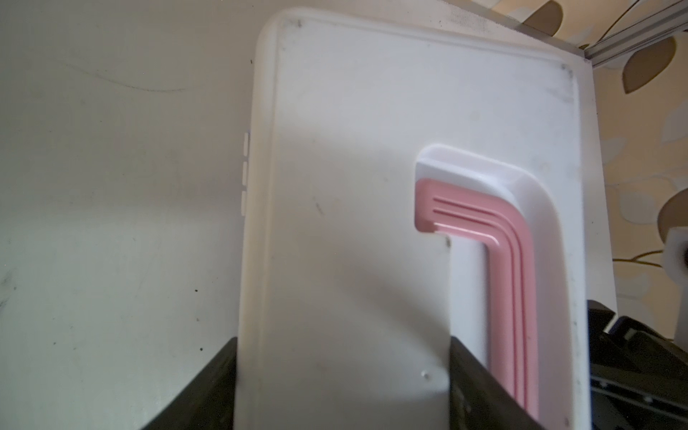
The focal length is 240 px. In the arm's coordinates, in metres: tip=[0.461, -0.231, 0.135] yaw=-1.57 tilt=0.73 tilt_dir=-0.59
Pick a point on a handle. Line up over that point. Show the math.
Handle: pixel (513, 278)
Where the gripper would land: (276, 296)
Error right in the image ≈ 0.067 m
Error up in the image ≈ 0.025 m
Image right, in the arm's axes = (cos(yaw), sin(yaw)) = (cos(-1.57), sin(-1.57)) = (0.001, -1.000)
Image up, in the arm's axes = (-sin(yaw), cos(yaw)) = (1.000, 0.001)
Move = error right × image right + error up × image up = 0.067 × (0.001, -1.000) + 0.025 × (1.000, 0.001) = (0.025, -0.067) m
New position = tip + move = (0.461, -0.231) + (0.025, -0.067) = (0.486, -0.298) m
Distance to move = √(0.025² + (-0.067)²) = 0.072 m
Lined up before moving (within 0.02 m)? 0.072 ≥ 0.02, so no
